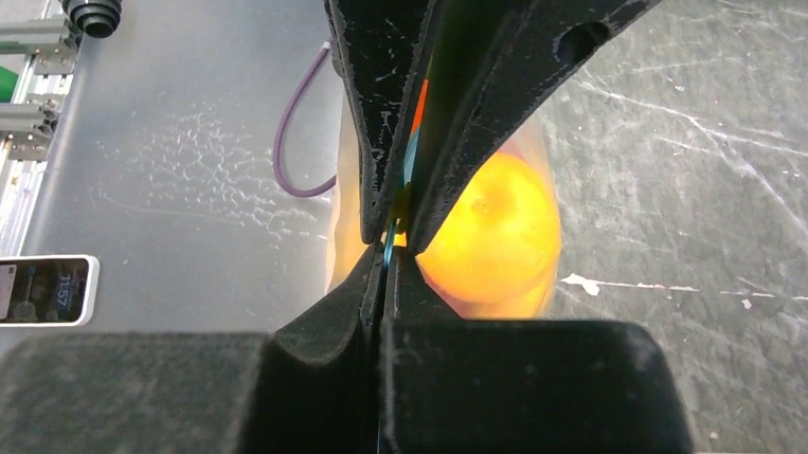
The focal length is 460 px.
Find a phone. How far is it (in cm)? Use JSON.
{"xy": [35, 290], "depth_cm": 50.3}
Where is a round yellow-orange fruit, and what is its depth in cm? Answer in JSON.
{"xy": [489, 255], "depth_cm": 21.3}
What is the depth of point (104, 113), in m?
0.56
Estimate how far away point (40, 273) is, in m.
0.51
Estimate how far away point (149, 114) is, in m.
0.55
